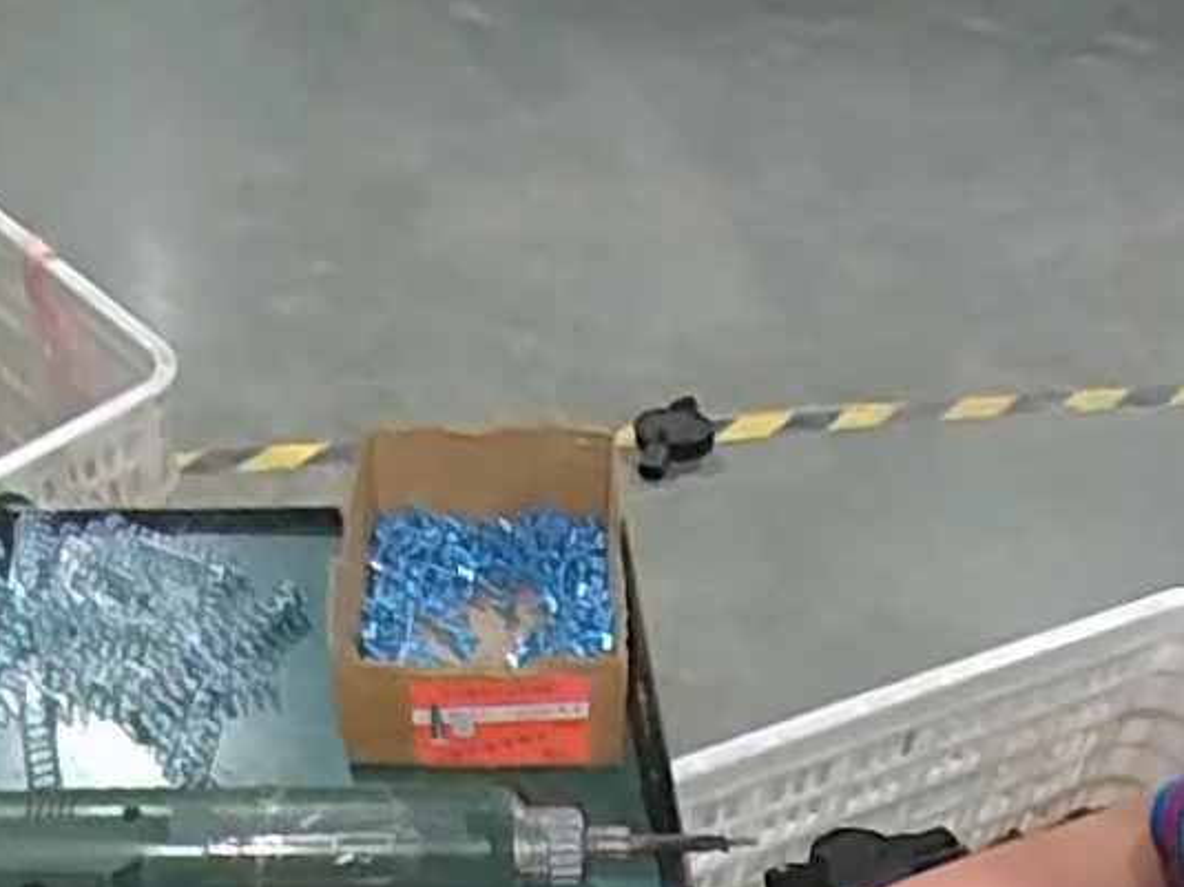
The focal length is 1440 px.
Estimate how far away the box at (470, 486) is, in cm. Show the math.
Edges: (483, 430), (483, 768)
Actual size ≈ 12.9 cm
Size in the image = 768 − 430 = 338 px
Depth = focal length × actual size / size in the image = 1440 × 12.9 / 338 = 55.0 cm
